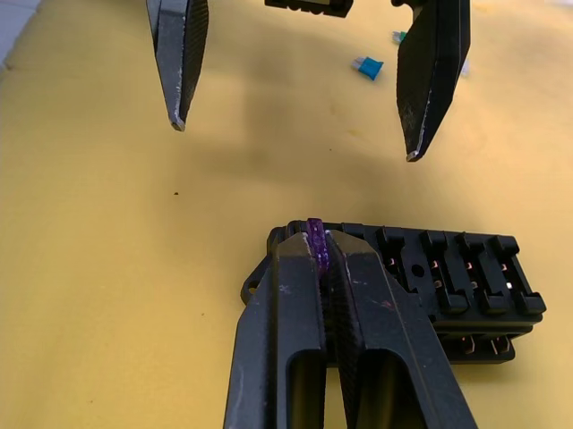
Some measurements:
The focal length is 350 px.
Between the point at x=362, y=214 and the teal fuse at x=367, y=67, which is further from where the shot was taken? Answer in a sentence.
The teal fuse at x=367, y=67 is more distant.
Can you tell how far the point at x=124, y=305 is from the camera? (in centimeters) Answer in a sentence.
I'd estimate 11.3 centimeters.
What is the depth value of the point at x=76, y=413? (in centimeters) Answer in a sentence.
It's roughly 9.5 centimeters from the lens.
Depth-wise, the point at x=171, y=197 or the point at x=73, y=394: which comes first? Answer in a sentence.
The nearer one is the point at x=73, y=394.
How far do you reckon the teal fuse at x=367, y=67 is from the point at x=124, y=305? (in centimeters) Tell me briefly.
Just about 19.4 centimeters.
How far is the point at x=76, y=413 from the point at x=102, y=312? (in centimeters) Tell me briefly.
Somewhere around 2.8 centimeters.
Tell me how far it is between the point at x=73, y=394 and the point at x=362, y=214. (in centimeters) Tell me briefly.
12.3 centimeters or so.
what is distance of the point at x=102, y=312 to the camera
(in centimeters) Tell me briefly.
About 11.0 centimeters.
